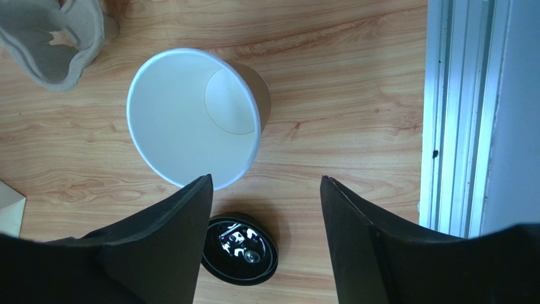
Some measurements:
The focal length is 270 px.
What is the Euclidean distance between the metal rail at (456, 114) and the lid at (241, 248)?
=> 235mm.
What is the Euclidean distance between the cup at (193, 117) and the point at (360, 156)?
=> 149mm.
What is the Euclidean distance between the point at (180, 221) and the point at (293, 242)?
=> 213mm.
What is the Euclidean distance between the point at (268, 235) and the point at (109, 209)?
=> 207mm.
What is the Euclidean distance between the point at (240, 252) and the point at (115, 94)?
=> 211mm.
